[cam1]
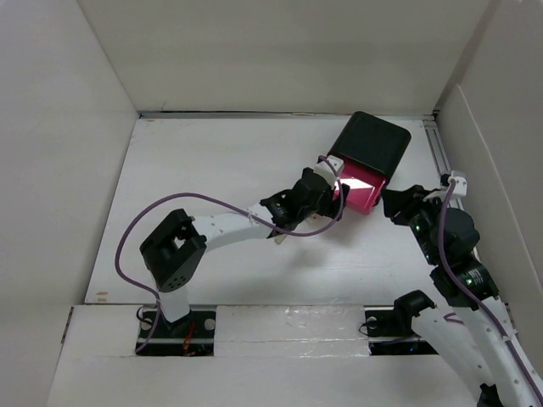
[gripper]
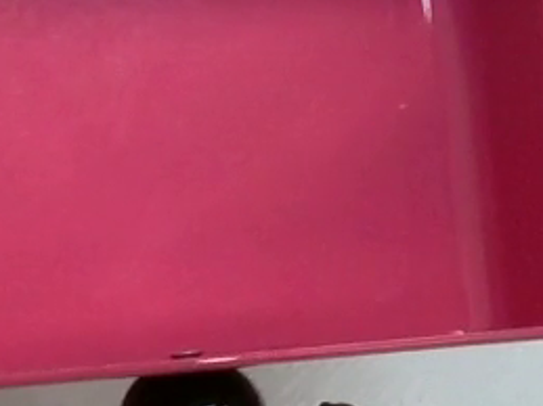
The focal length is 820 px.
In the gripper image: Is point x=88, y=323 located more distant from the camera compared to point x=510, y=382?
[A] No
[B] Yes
[A]
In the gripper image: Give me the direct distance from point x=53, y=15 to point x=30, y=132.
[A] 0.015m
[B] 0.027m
[B]
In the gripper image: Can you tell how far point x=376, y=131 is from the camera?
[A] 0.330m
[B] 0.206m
[B]
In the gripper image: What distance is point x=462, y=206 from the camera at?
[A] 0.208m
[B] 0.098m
[A]
